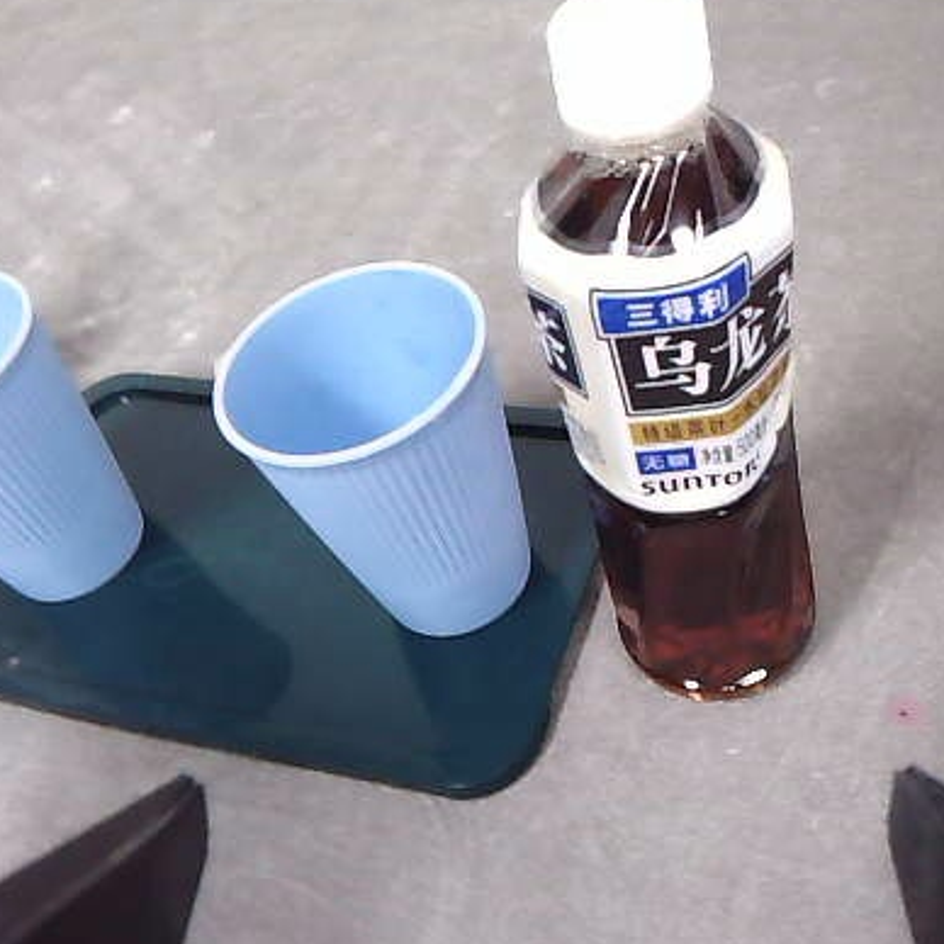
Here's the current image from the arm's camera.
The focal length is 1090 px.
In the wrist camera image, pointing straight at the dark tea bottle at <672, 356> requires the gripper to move up.
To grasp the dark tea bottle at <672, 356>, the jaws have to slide right.
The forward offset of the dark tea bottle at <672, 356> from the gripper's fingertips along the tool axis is 13 centimetres.
